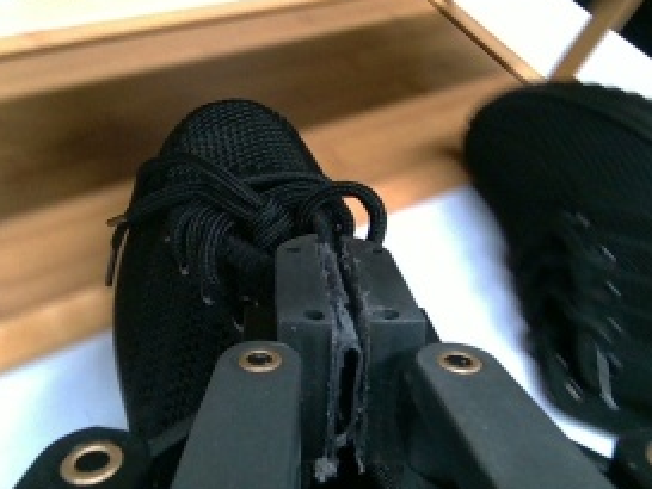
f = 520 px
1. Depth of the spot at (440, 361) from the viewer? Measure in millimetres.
75 millimetres.
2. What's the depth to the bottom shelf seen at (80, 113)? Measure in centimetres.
30.9 centimetres.
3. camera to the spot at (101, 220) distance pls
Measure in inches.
10.6 inches.
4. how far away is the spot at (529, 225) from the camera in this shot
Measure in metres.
0.293 metres.
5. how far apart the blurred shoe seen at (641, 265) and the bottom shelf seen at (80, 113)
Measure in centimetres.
31.7 centimetres.
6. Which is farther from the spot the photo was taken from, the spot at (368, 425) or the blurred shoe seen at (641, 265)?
The blurred shoe seen at (641, 265).
